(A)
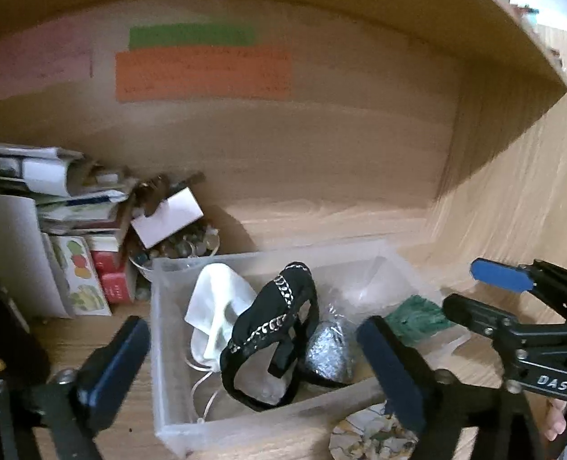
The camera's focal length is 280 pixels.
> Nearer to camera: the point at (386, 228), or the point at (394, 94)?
The point at (394, 94).
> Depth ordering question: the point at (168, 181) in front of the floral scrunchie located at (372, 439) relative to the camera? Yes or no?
No.
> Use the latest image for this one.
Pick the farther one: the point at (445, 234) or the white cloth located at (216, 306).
The point at (445, 234).
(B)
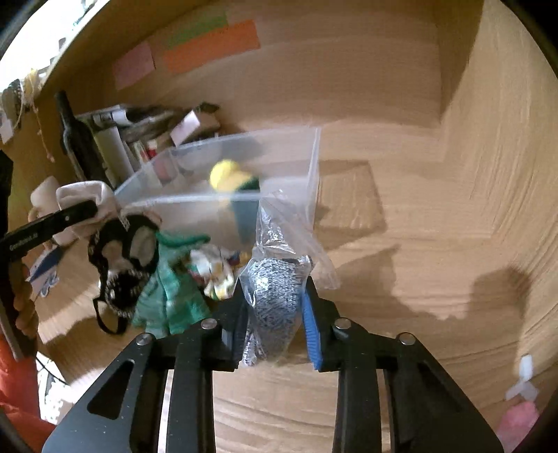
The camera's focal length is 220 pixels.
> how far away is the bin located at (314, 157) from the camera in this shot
Approx. 185 millimetres.
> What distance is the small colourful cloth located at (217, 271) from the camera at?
Approx. 155 millimetres.
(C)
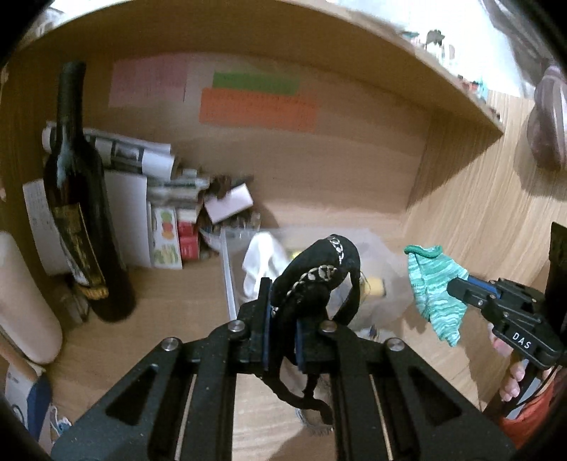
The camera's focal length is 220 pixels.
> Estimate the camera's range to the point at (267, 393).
Approx. 179 millimetres.
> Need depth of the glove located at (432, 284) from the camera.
Approx. 157 millimetres.
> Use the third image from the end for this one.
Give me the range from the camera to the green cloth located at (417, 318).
Approx. 194 millimetres.
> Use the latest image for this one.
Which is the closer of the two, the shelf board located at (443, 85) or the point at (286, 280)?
The point at (286, 280).
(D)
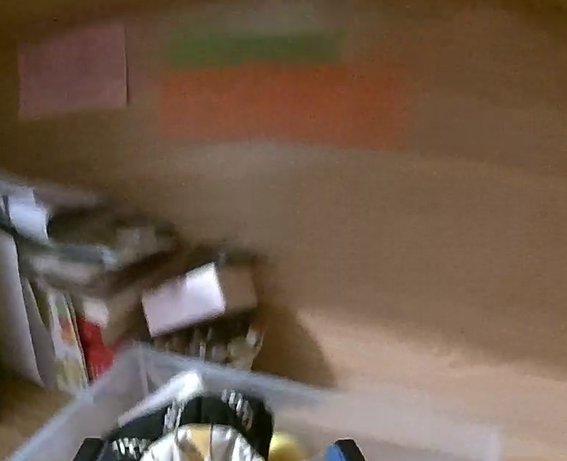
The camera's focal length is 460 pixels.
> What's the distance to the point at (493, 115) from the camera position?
Approx. 305 millimetres.
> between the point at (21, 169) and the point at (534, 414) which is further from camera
The point at (21, 169).
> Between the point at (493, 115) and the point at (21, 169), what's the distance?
Approx. 471 millimetres.
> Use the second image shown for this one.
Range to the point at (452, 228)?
Approx. 183 millimetres.
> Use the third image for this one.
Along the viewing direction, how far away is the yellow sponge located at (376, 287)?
Approx. 251 millimetres.
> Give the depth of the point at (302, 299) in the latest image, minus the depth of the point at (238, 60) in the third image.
120 millimetres.
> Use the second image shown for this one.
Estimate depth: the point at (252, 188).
Approx. 189 millimetres.
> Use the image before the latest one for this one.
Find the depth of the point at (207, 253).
Approx. 353 millimetres.
